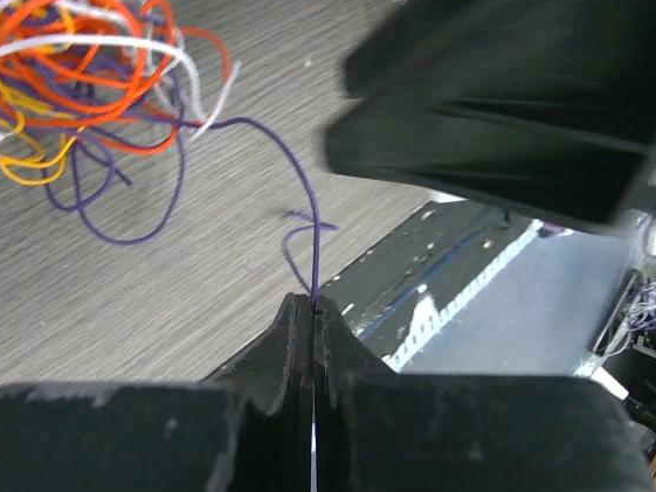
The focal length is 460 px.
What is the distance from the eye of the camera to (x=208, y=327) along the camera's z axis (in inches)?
9.66

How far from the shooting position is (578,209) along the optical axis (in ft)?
0.37

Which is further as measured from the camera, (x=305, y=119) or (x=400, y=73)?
(x=305, y=119)

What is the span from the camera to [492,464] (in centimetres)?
3.1

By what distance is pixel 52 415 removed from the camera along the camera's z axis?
0.03 m

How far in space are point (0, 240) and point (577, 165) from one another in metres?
0.20

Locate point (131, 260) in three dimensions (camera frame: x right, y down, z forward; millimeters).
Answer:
(-89, 6, 205)

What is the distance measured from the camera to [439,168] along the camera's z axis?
12.4 centimetres

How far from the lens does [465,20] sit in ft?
0.32

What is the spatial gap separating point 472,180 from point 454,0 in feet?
0.14

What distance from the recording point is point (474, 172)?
0.404 ft

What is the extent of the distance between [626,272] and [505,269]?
410mm

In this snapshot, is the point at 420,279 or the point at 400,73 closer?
the point at 400,73

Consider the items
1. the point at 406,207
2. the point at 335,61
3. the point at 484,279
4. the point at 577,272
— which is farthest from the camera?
the point at 577,272

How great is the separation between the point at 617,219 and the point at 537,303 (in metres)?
0.47

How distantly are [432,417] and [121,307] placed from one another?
205 millimetres

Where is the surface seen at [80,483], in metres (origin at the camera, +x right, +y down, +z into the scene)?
(-0.016, 0.015, 0.029)

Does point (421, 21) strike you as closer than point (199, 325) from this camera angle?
Yes

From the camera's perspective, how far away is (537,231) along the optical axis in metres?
0.47

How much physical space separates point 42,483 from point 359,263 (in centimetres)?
28.1

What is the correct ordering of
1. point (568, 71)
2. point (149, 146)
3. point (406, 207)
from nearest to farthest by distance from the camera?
1. point (568, 71)
2. point (149, 146)
3. point (406, 207)

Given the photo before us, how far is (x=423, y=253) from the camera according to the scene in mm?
352

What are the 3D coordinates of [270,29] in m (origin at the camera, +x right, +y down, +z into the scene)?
(-0.027, -0.100, 0.212)
